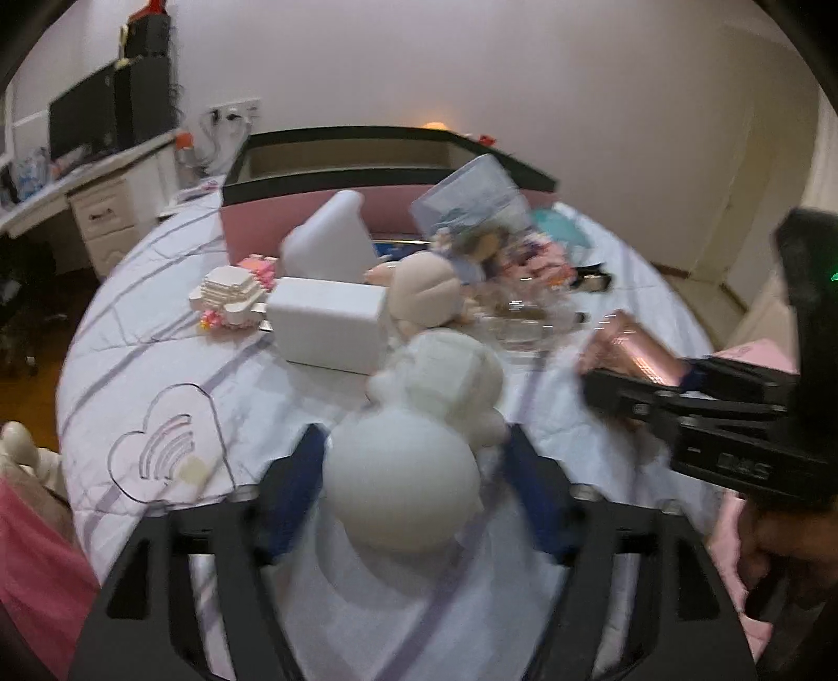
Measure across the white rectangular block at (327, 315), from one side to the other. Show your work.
Real span: about 3.9 cm
Edge pixels: (322, 367), (331, 281)
Span in the image = sqrt((331 - 322)^2 + (367 - 281)^2) = 86 px
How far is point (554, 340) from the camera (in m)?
0.183
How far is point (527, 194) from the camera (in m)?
0.251
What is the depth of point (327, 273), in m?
0.164
